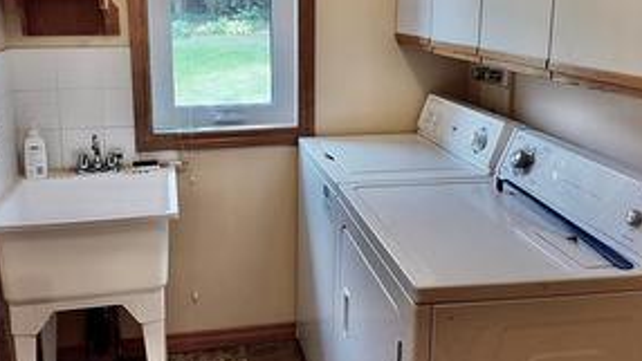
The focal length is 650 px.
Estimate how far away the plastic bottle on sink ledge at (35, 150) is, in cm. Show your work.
Opposite edges: (32, 128), (35, 178)
Real span ≈ 18.3 cm
Span in pixels = √((35 − 32)² + (178 − 128)²) = 50 px
Distance = focal length × real span ÷ span in pixels = 650 × 18.3 ÷ 50 = 237.9 cm
